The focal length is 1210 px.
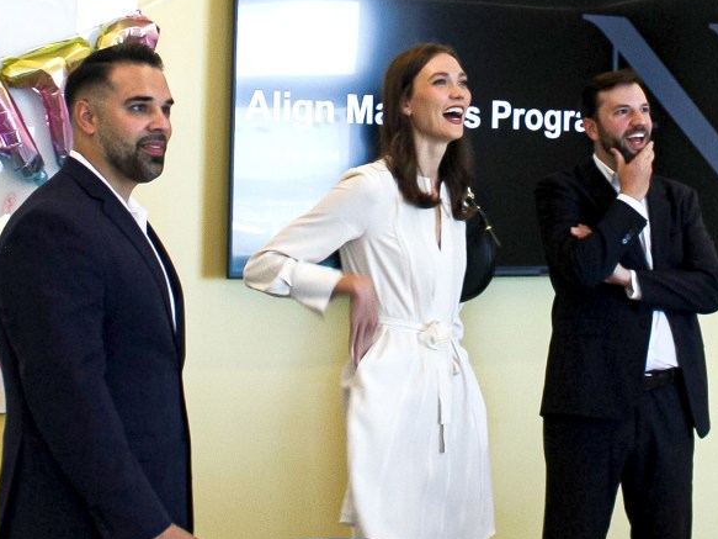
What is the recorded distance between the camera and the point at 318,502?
3868mm

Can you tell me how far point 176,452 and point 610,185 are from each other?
147 centimetres

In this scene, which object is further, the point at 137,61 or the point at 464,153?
the point at 464,153

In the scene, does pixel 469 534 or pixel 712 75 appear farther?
pixel 712 75

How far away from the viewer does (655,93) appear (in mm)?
4212

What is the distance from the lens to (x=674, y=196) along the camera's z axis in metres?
3.29

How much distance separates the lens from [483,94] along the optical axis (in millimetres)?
3975

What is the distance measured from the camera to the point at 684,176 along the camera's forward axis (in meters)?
4.25

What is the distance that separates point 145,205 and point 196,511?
949mm

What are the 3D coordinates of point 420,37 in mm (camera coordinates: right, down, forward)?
(197, -741, 3885)

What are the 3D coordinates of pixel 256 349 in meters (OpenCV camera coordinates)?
(-0.32, 0.25, 3.79)

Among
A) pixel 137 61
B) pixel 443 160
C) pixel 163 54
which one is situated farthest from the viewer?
pixel 163 54

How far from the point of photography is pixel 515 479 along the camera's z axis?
4.13 m

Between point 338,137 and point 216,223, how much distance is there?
1.51ft

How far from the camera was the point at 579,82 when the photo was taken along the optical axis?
13.4 feet

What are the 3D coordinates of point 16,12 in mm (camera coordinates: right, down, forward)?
(-966, -723, 3474)

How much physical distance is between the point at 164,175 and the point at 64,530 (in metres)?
1.64

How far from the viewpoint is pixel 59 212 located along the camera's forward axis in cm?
221

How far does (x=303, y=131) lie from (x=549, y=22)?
96cm

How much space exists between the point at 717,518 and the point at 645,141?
182 centimetres

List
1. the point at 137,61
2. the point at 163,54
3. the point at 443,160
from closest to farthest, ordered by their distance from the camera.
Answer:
the point at 137,61 → the point at 443,160 → the point at 163,54

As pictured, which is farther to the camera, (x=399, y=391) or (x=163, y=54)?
(x=163, y=54)

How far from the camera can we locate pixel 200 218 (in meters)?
3.71
